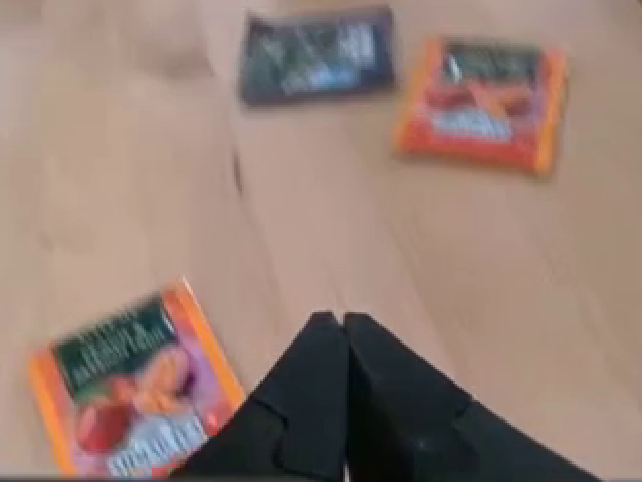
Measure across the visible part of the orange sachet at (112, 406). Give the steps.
True span ≈ 6.5 cm
Edge pixels: (47, 438), (224, 353)
Apparent span = sqrt((224 - 47)^2 + (438 - 353)^2) = 196 px
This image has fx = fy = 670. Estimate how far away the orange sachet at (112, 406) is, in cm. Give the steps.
Depth = focal length * true span / apparent span = 670 * 6.5 / 196 = 22.2 cm
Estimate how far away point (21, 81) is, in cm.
37.4
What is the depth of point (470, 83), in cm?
29.9
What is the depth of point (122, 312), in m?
0.251
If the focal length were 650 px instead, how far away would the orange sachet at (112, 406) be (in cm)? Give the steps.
Depth = focal length * true span / apparent span = 650 * 6.5 / 196 = 21.6 cm
